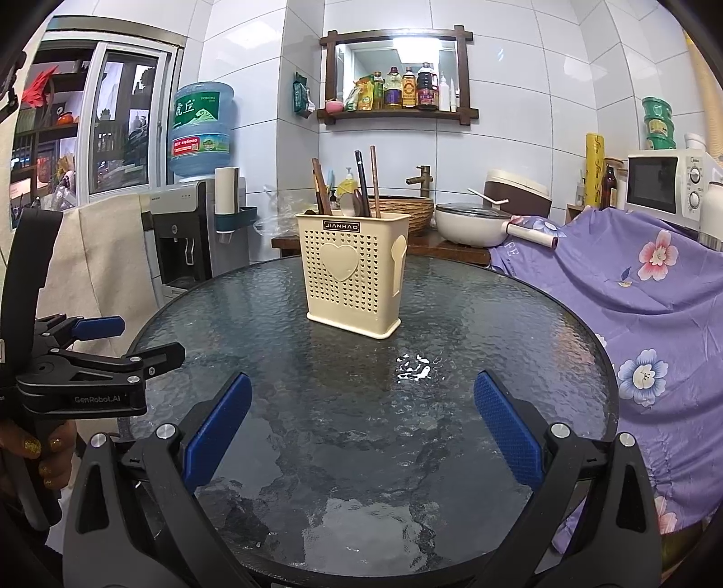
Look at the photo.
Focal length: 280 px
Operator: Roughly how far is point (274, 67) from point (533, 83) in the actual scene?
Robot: 121.0 centimeters
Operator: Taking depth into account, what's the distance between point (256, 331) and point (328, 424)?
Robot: 20.4 centimeters
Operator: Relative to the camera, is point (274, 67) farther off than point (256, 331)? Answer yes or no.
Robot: Yes
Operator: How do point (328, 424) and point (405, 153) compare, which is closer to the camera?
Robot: Point (328, 424)
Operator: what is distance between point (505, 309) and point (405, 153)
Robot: 102.5 centimeters
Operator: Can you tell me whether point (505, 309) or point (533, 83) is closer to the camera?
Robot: Point (505, 309)
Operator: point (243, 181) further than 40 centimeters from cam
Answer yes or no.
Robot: Yes
